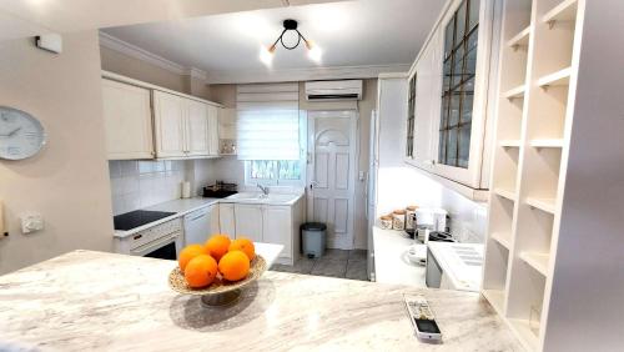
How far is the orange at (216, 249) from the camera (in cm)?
75.2
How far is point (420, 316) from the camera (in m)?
0.686
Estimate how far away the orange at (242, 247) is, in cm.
79.3
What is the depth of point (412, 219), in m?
2.154
